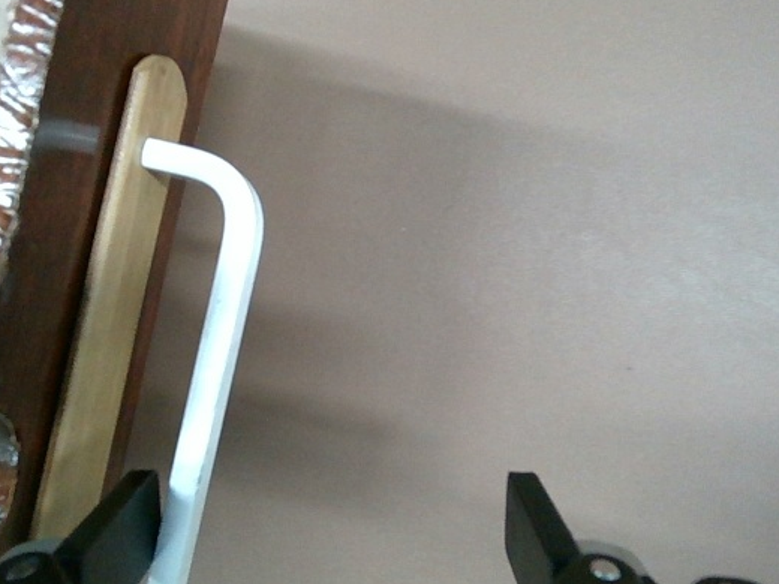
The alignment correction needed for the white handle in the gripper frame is 1.1 inches left and 1.5 inches up.
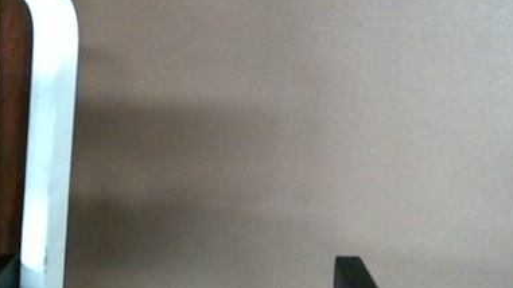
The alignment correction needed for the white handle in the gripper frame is 1.2 inches left and 3.2 inches up.
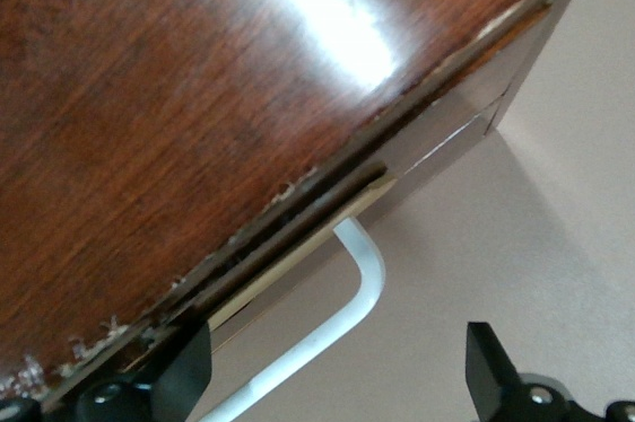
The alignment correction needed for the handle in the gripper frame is 0.2 inches right and 1.7 inches up.
